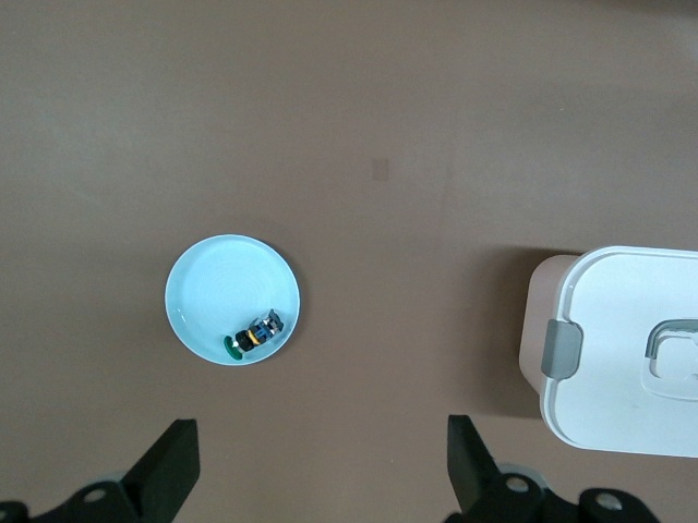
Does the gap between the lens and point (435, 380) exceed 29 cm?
yes

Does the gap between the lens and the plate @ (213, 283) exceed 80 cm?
no

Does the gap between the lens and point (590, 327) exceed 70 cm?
no

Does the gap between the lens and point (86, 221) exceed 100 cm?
no

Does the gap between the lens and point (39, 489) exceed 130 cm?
no

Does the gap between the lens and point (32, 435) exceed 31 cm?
yes

